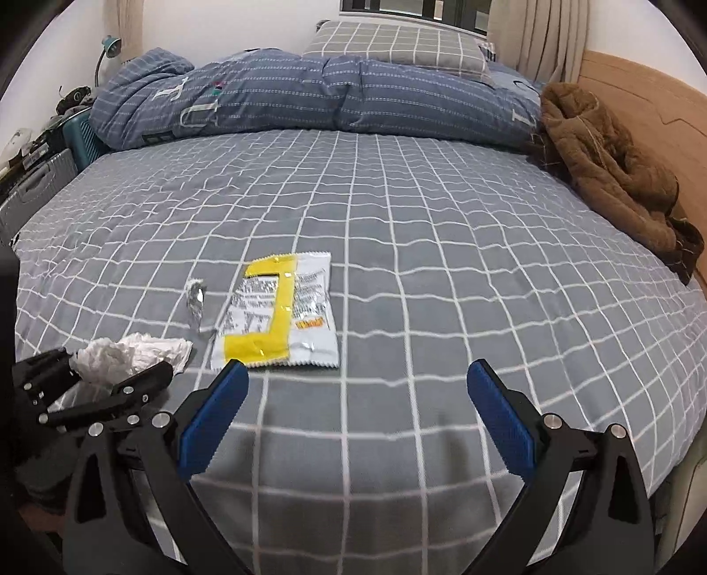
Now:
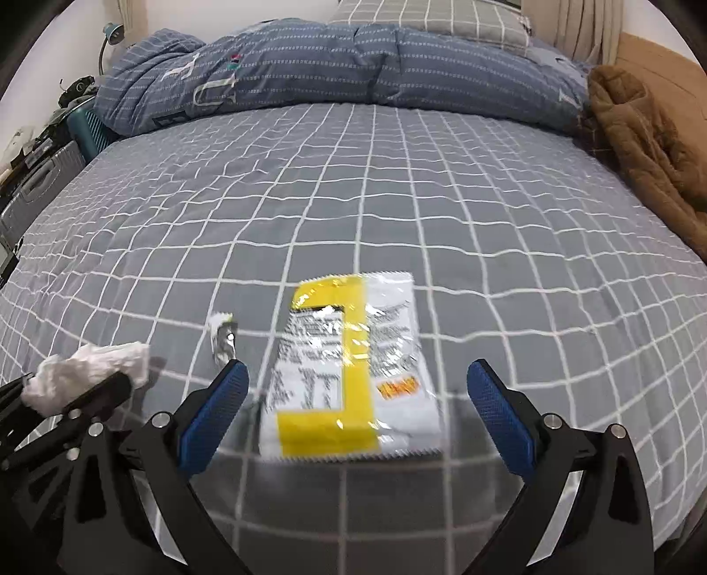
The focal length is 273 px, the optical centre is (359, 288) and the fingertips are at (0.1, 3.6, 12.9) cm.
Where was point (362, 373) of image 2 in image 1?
[286, 315]
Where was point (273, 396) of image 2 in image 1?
[224, 326]
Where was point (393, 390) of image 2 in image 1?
[306, 325]
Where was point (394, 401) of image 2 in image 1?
[305, 330]
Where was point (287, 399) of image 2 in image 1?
[233, 328]
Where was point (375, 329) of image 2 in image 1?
[299, 288]
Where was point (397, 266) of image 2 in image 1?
[322, 249]
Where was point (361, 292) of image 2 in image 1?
[293, 265]
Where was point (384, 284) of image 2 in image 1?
[309, 259]
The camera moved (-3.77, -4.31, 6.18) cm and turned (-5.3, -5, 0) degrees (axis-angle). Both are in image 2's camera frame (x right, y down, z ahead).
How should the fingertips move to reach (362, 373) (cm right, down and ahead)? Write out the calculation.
Match in image 1: (286, 315)
Lens distortion: small
Corrected for the turn = (286, 315) rotated by (5.3, 5, 0) degrees = (311, 289)
Shift in y = 289 − 373 = -84 px
Pixels from centre = 289 − 288 = 1 px
Depth = (focal length × move down − pixels from centre × move ahead) / shift = (273 × (-4.31) − 1 × 6.18) / (-84) = (-1176.63 − 6.18) / (-84) = -1182.81 / (-84) = 14.1 cm
Right of the camera ≈ 0.2 cm
Down from the camera ≈ 4.6 cm
Offset = (right, down, depth) − fingertips = (0.2, 4.6, 14.1) − (0.1, 3.6, 12.9) = (0.1, 1.0, 1.2) cm
Between the fingers? maybe
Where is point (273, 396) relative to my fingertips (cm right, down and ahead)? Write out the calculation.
Match in image 1: (224, 326)
Lens distortion: small
Corrected for the turn = (224, 326) rotated by (5.3, 5, 0) degrees = (253, 300)
Shift in y = 300 − 396 = -96 px
Pixels from centre = 300 − 288 = 12 px
Depth = (focal length × move down − pixels from centre × move ahead) / shift = (273 × (-4.31) − 12 × 6.18) / (-96) = (-1176.63 − 74.16) / (-96) = -1250.79 / (-96) = 13.0 cm
Right of the camera ≈ -4.5 cm
Down from the camera ≈ 5.6 cm
Offset = (right, down, depth) − fingertips = (-4.5, 5.6, 13.0) − (0.1, 3.6, 12.9) = (-4.6, 2.0, 0.1) cm
Between the fingers? no
